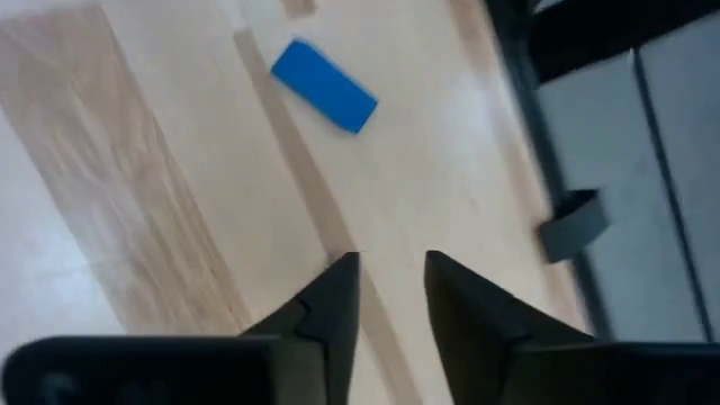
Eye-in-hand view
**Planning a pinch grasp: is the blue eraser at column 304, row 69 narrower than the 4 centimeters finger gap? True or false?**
true

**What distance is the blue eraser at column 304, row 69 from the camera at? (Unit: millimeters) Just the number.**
174

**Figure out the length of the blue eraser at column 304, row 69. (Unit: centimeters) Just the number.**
5.1

